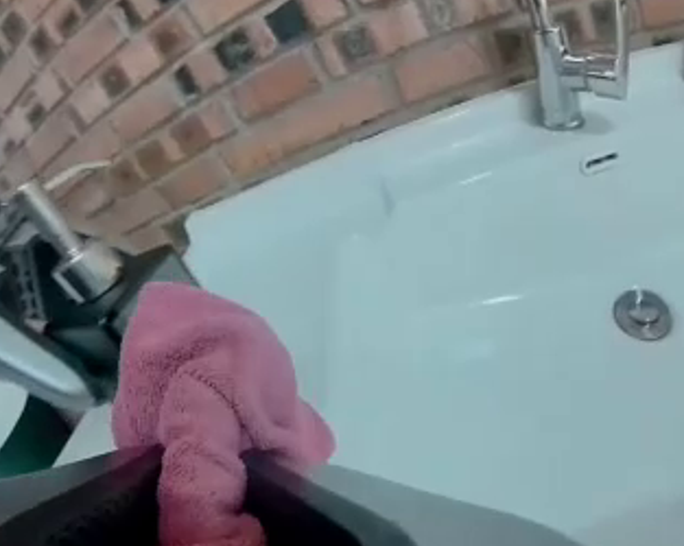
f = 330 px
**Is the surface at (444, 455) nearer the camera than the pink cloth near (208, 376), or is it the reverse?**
pink cloth near (208, 376)

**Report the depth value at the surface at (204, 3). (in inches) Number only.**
12.7

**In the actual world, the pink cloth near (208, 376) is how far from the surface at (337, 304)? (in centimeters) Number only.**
23.0

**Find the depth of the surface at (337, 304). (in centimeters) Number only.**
32.2

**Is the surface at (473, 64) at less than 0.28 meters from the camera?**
No.

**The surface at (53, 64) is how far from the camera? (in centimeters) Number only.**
32.2

